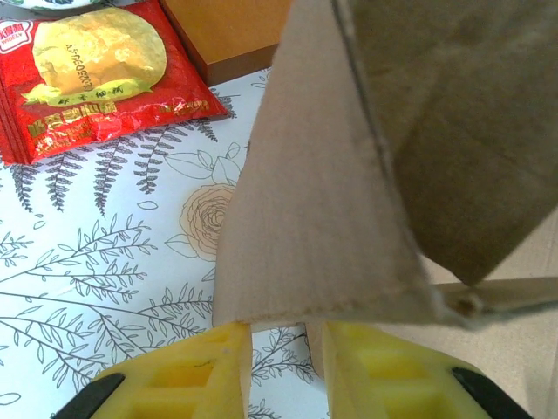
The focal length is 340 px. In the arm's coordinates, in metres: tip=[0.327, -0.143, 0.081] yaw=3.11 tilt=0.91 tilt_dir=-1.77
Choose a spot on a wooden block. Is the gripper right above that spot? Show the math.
Wooden block: at (229, 37)
Spot straight below the gripper: (257, 348)
Error right in the picture ≈ -0.024 m
Error up in the picture ≈ 0.162 m
Picture right, in the arm's axes = (cos(yaw), sin(yaw)) = (cos(3.11), sin(3.11)) = (-1.000, 0.032)
Picture up, in the arm's axes = (-sin(yaw), cos(yaw)) = (-0.032, -1.000)
Move = error right × picture right + error up × picture up = -0.024 × (-1.000, 0.032) + 0.162 × (-0.032, -1.000) = (0.019, -0.163) m
Goal = tip + move = (0.327, -0.143) + (0.019, -0.163) = (0.346, -0.306) m
Distance to move = √(0.019² + (-0.163)²) = 0.164 m
Lined up (within 0.02 m)? 0.164 ≥ 0.02, so no
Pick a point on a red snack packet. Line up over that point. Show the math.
Red snack packet: at (103, 74)
Spot straight below the gripper: (257, 348)
Error right in the picture ≈ -0.084 m
Error up in the picture ≈ 0.124 m
Picture right, in the arm's axes = (cos(yaw), sin(yaw)) = (cos(3.11), sin(3.11)) = (-1.000, 0.032)
Picture up, in the arm's axes = (-sin(yaw), cos(yaw)) = (-0.032, -1.000)
Move = error right × picture right + error up × picture up = -0.084 × (-1.000, 0.032) + 0.124 × (-0.032, -1.000) = (0.080, -0.127) m
Goal = tip + move = (0.327, -0.143) + (0.080, -0.127) = (0.407, -0.270) m
Distance to move = √(0.080² + (-0.127)²) = 0.150 m
Lined up already (within 0.02 m)? 0.150 ≥ 0.02, so no
